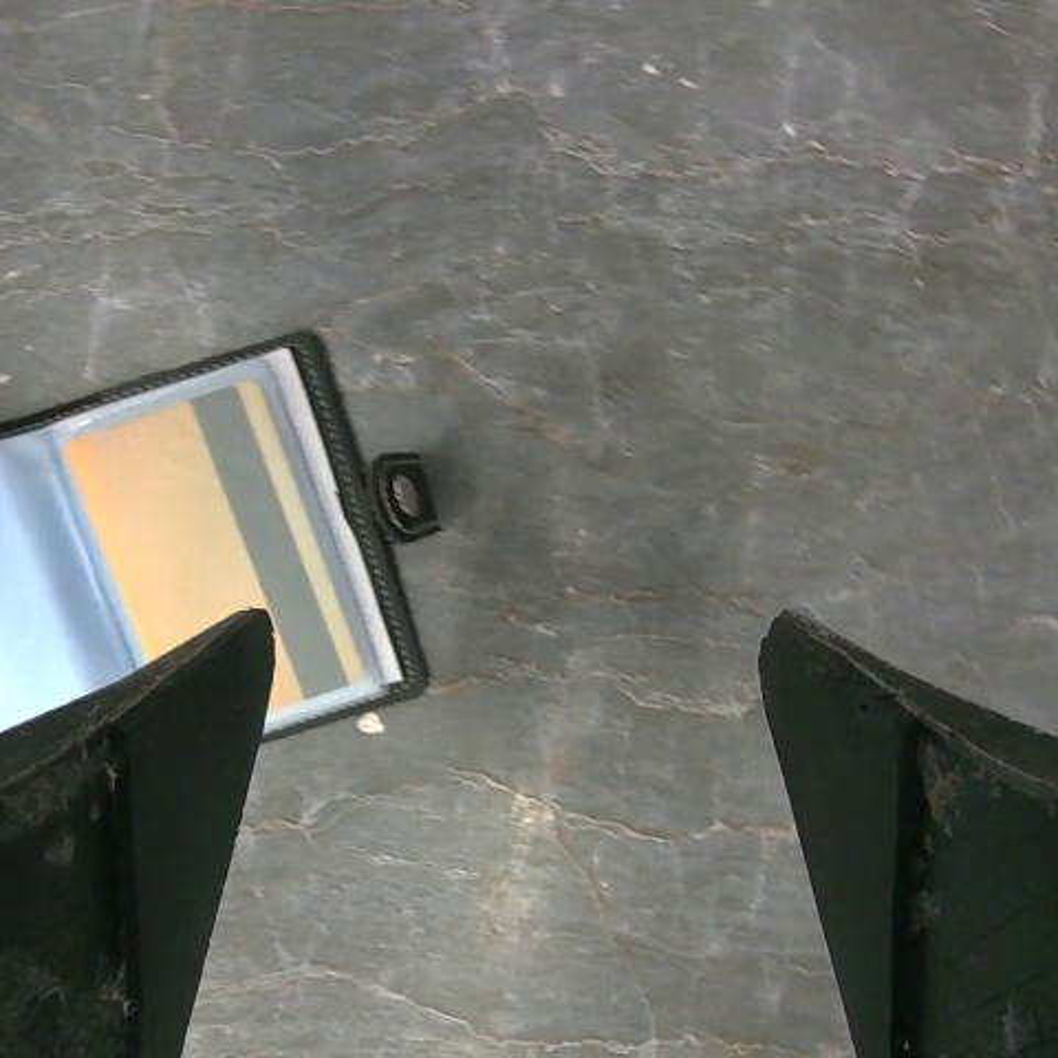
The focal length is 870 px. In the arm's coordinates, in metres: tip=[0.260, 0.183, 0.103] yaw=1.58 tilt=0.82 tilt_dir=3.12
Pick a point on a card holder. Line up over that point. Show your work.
Card holder: at (12, 563)
Where the gripper would land: (506, 574)
Gap right in the image ≈ -0.130 m
Gap up in the image ≈ 0.006 m
Image right, in the arm's axes = (cos(yaw), sin(yaw)) = (cos(1.58), sin(1.58)) = (-0.009, 1.000)
Image up, in the arm's axes = (-sin(yaw), cos(yaw)) = (-1.000, -0.009)
Move = gap right · image right + gap up · image up = -0.130 · (-0.009, 1.000) + 0.006 · (-1.000, -0.009) = (-0.005, -0.130) m
New position = tip + move = (0.260, 0.183) + (-0.005, -0.130) = (0.255, 0.053) m
Length of the move = √((-0.005)² + (-0.130)²) = 0.130 m
Lined up already (within 0.02 m)? 0.130 ≥ 0.02, so no
